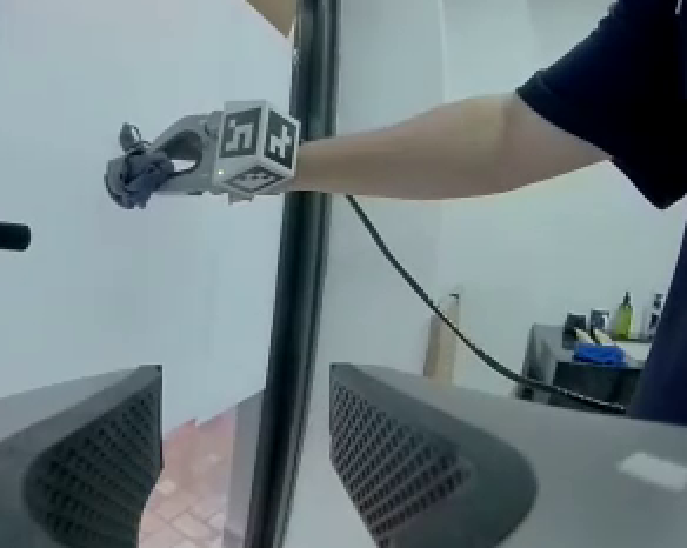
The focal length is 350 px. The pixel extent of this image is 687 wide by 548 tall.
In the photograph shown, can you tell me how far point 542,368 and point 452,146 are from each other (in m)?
1.193

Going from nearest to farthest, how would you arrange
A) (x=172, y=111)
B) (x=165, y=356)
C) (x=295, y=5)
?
(x=172, y=111), (x=165, y=356), (x=295, y=5)

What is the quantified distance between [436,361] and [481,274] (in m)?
0.650

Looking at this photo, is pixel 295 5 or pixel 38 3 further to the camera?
pixel 295 5

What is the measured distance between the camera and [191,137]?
365mm

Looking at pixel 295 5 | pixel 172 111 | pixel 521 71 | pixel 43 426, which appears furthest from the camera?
pixel 521 71

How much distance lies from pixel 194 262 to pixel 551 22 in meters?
1.726

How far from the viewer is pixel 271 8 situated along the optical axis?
0.621 metres

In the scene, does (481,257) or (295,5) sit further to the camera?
(481,257)

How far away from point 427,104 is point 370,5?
0.326m

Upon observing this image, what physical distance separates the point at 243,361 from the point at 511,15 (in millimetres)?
1645

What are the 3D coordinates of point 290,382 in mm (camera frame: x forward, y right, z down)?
(914, -127, 281)

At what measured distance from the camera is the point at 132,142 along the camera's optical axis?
14.85 inches

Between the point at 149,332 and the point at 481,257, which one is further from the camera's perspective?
the point at 481,257

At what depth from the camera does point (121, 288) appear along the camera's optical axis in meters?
0.412

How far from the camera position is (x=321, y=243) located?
868mm

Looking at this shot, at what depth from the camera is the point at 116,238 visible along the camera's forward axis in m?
0.393

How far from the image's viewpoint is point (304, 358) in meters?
0.905

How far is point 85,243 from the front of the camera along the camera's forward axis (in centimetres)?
35.0

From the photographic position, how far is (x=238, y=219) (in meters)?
0.645

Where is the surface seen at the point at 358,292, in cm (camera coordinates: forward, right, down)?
(88.8, 3.8, 4.6)

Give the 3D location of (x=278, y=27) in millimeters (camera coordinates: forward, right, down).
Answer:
(662, -118, -545)

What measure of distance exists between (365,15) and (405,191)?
72.0 cm
